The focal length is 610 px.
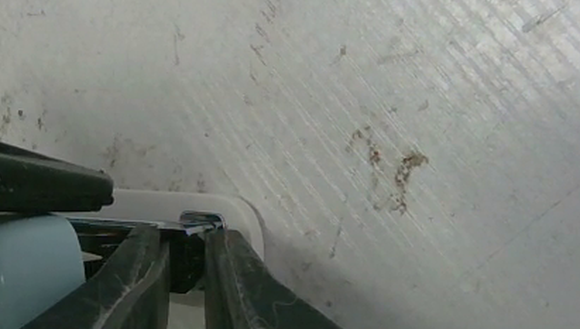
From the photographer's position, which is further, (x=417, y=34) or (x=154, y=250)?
(x=417, y=34)

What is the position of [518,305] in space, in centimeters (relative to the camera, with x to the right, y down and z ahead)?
(4.7, 2.9, 13.6)

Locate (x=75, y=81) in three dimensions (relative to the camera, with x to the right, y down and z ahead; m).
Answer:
(-0.066, -0.026, 0.182)

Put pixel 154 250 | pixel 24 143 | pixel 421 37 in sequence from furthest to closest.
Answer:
pixel 24 143 → pixel 421 37 → pixel 154 250

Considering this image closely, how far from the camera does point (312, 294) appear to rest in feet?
0.503

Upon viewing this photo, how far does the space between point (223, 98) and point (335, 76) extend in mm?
31

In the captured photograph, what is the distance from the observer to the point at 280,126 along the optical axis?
156 mm

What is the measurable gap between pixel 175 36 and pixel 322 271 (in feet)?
0.245

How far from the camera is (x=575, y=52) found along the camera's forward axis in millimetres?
131

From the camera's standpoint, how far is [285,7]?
0.155 meters

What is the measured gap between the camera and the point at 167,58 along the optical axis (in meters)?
0.169

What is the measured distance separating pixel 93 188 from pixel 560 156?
0.095 m

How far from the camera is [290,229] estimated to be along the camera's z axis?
156 mm

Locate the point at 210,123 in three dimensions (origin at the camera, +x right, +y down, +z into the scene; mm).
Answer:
(-22, -11, 164)

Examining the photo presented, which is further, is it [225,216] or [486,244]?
[225,216]

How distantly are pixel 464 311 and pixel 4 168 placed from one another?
10.1 cm

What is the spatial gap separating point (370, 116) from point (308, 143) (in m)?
0.016

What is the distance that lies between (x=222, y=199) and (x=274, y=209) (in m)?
0.015

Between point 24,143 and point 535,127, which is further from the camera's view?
point 24,143

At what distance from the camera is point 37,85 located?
0.189m

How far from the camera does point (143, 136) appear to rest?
0.567 feet

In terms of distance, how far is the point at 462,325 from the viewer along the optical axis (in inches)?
5.51

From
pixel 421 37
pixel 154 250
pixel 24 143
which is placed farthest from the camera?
pixel 24 143
